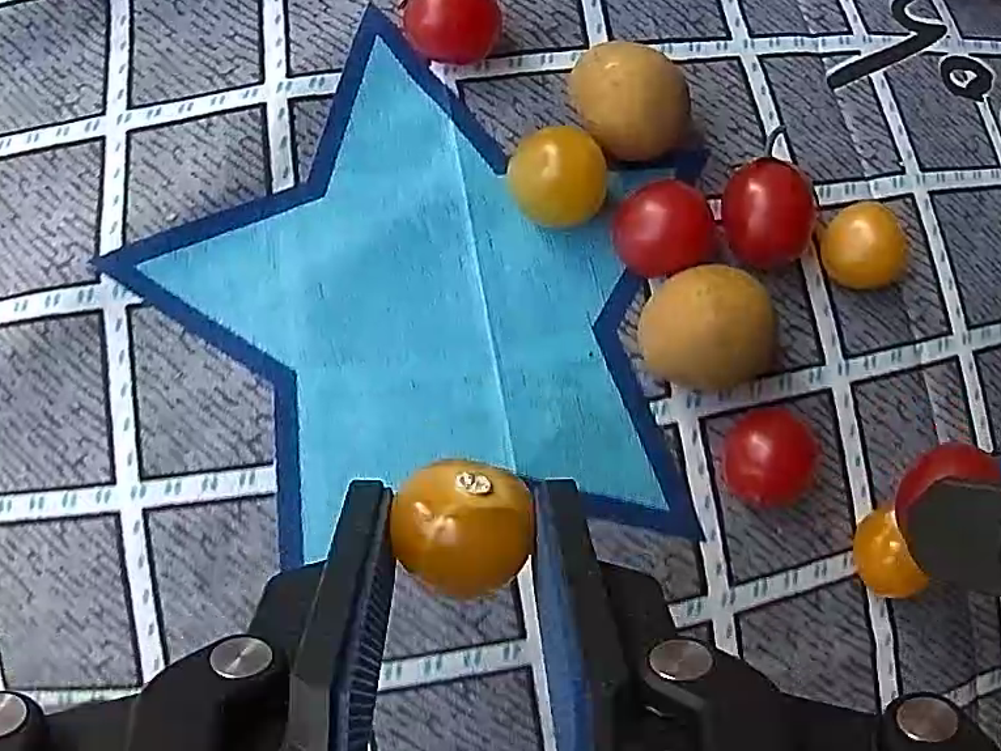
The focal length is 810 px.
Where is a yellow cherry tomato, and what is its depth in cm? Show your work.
Pixel: (560, 168)
Edge pixels: (556, 126), (556, 227)
Span in the image = 227 − 126 = 101 px
Real span ≈ 2.2 cm
Distance from the camera = focal length × real span / span in the image = 810 × 2.2 / 101 = 17.6 cm
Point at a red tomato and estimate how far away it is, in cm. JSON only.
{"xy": [771, 209], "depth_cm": 16.6}
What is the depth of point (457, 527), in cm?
11.3
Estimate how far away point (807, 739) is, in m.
0.069
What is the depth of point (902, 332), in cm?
17.9
